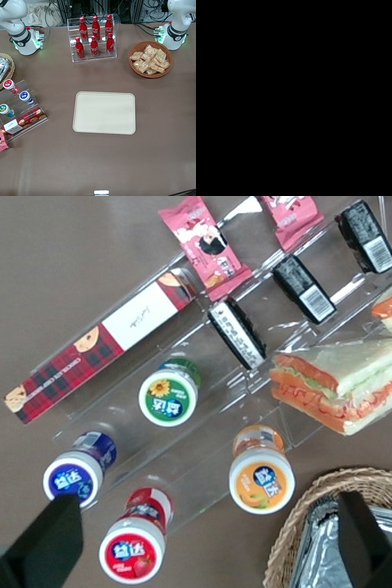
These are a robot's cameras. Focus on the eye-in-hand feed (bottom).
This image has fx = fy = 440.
Input: What distance is the foil trays at (320, 563) from the camera at?
A. 51.3 cm B. 30.8 cm
Output: A
Input: Is the foil trays at (320, 563) found on the right side of the jaws from the camera's view?
A. Yes B. No
Output: A
Input: Give the vertical distance between the gripper's pointing direction and the foil trays at (320, 563) in the hand-mounted camera view.
A. 24.8 cm down B. 24.8 cm up
Output: A
